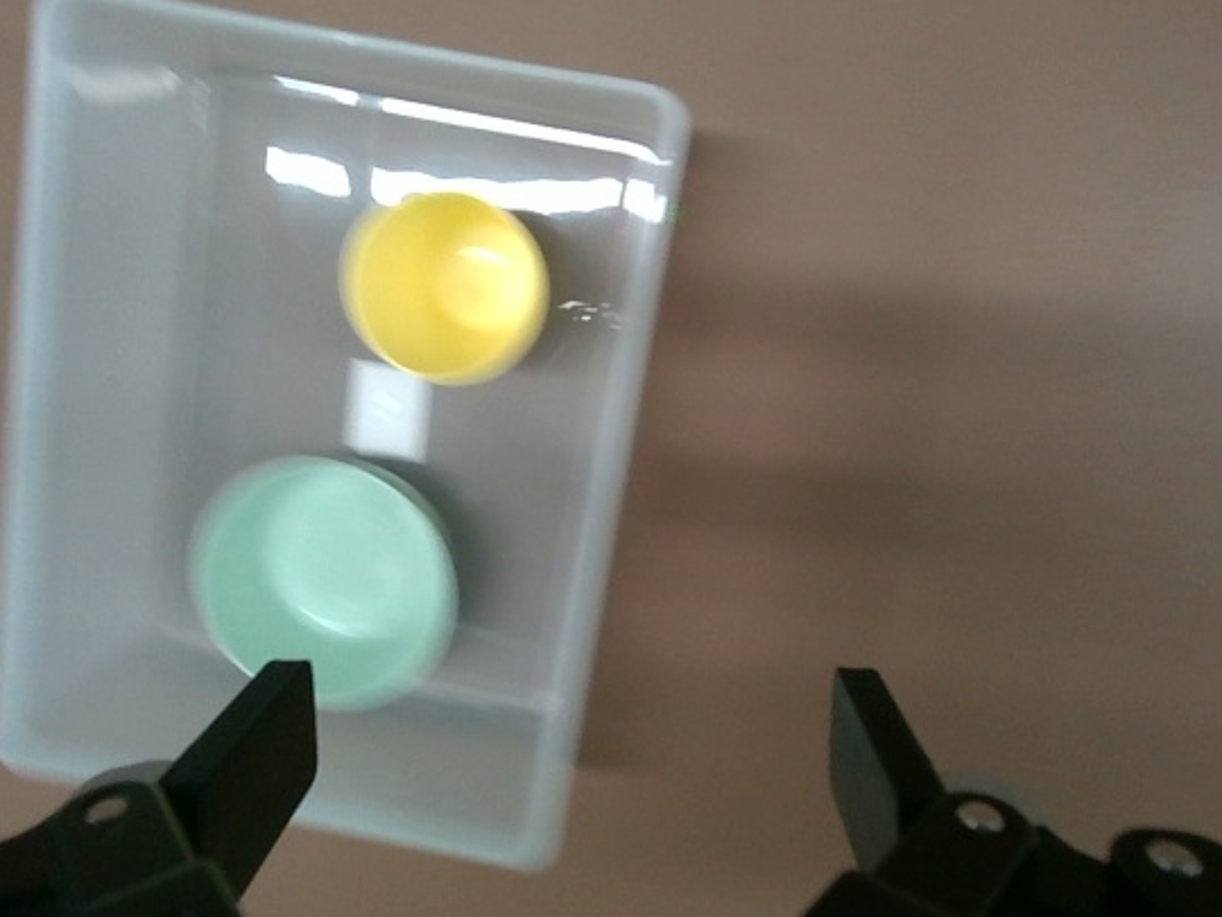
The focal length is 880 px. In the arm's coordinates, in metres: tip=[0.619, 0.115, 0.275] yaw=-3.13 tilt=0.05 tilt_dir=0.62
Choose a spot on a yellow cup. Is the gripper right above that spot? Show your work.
Yellow cup: at (440, 272)
Spot straight below the gripper: (633, 443)
Gap right in the picture ~ -0.089 m
Gap up in the picture ~ 0.087 m
Picture right, in the arm's axes = (cos(yaw), sin(yaw)) = (cos(-3.13), sin(-3.13)) = (-1.000, -0.012)
Picture up, in the arm's axes = (-sin(yaw), cos(yaw)) = (0.012, -1.000)
Move = gap right * picture right + gap up * picture up = -0.089 * (-1.000, -0.012) + 0.087 * (0.012, -1.000) = (0.090, -0.086) m
Goal = tip + move = (0.619, 0.115) + (0.090, -0.086) = (0.709, 0.029) m
Distance to move = sqrt(0.090**2 + (-0.086)**2) = 0.124 m
Lined up (within 0.02 m)? 0.124 >= 0.02, so no
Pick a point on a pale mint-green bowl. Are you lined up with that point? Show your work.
Pale mint-green bowl: at (320, 555)
Spot straight below the gripper: (633, 443)
Gap right in the picture ~ -0.163 m
Gap up in the picture ~ -0.056 m
Picture right, in the arm's axes = (cos(yaw), sin(yaw)) = (cos(-3.13), sin(-3.13)) = (-1.000, -0.012)
Picture up, in the arm's axes = (-sin(yaw), cos(yaw)) = (0.012, -1.000)
Move = gap right * picture right + gap up * picture up = -0.163 * (-1.000, -0.012) + (-0.056) * (0.012, -1.000) = (0.162, 0.058) m
Goal = tip + move = (0.619, 0.115) + (0.162, 0.058) = (0.781, 0.173) m
Distance to move = sqrt(0.162**2 + 0.058**2) = 0.172 m
Lined up (within 0.02 m)? 0.172 >= 0.02, so no
